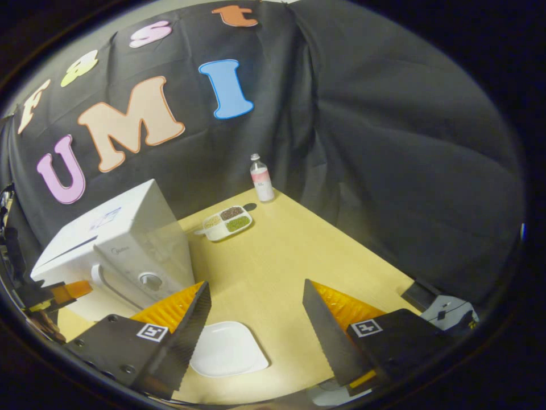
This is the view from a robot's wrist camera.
The range from the camera to pixel [286, 169] is 77.5 centimeters.
A straight line from pixel [222, 222] to pixel [144, 192] would be 28.8 centimeters long.
Of the pair pixel [375, 148] and pixel [151, 223], the one farther out is pixel [375, 148].
In the depth comparison of pixel [343, 141] and pixel [222, 222], the closer one is pixel [222, 222].
Pixel [287, 207] lies at roughly 58.0 centimeters from the camera.
Between pixel [287, 207] and pixel [343, 141], the distance is 41.9 centimeters.
The range from the camera to pixel [144, 192] is 32.5 centimeters.
